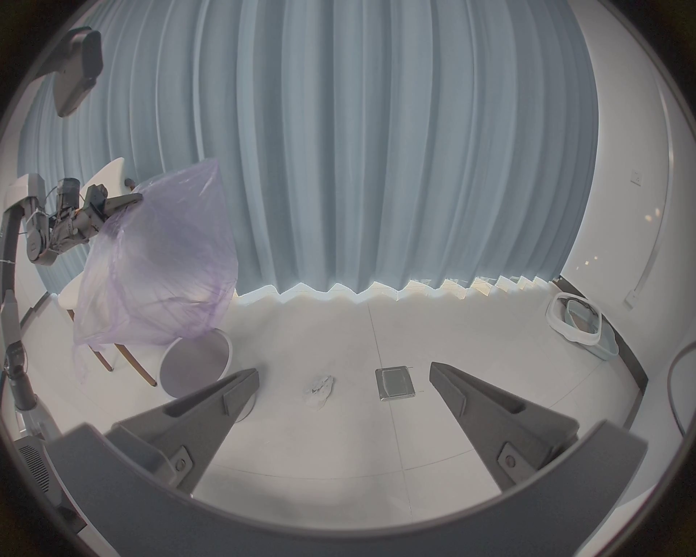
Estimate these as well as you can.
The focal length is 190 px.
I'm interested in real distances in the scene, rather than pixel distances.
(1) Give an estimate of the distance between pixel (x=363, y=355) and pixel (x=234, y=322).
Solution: ~0.60 m
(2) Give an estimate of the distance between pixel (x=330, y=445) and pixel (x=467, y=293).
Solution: ~0.98 m
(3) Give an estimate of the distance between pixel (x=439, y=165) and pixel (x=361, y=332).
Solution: ~0.72 m
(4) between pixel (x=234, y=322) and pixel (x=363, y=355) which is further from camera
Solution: pixel (x=234, y=322)
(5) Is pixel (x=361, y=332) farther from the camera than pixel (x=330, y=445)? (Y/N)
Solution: Y
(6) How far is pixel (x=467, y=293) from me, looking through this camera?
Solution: ~0.95 m
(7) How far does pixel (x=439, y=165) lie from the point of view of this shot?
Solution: ~0.58 m
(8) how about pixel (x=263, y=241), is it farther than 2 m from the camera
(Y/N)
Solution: N
